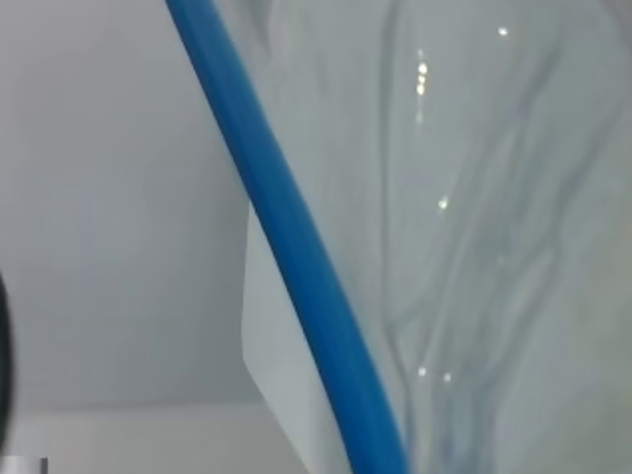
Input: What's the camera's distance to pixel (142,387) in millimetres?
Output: approximately 927 millimeters
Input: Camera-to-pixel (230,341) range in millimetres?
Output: approximately 926 millimeters
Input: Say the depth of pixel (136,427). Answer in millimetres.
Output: approximately 947 millimeters
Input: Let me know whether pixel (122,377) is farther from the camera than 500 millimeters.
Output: yep
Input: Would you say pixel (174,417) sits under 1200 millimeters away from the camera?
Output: yep
